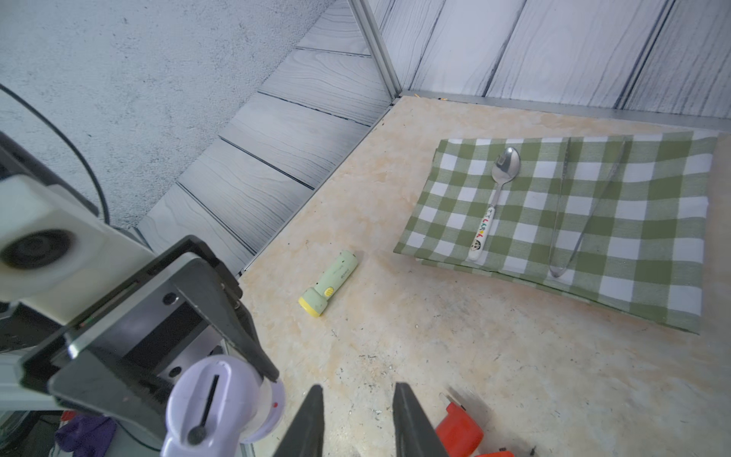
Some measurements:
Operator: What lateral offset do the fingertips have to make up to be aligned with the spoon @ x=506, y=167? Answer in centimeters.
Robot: Right by 21.0 centimeters.
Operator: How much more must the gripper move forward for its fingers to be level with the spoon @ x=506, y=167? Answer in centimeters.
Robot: Around 32.0 centimeters.
